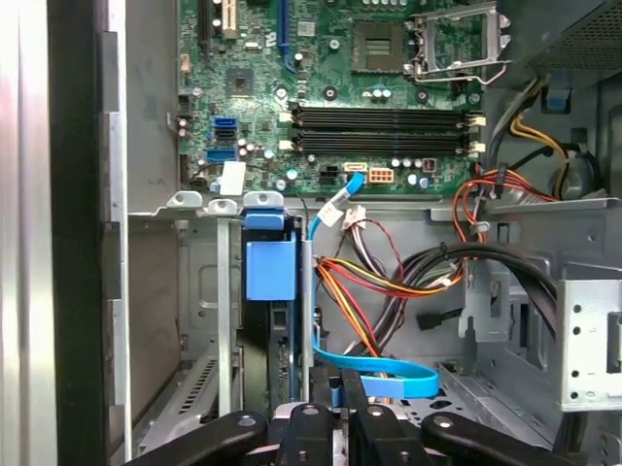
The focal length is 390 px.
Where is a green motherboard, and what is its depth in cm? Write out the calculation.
Pixel: (264, 63)
Endpoints: (180, 98), (479, 98)
Span in the image = 479 - 180 = 299 px
Physical span ≈ 24.1 cm
Depth = focal length * physical span / span in the image = 390 * 24.1 / 299 = 31.4 cm
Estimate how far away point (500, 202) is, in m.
0.29
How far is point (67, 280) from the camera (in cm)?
15.1
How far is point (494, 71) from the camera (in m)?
0.30
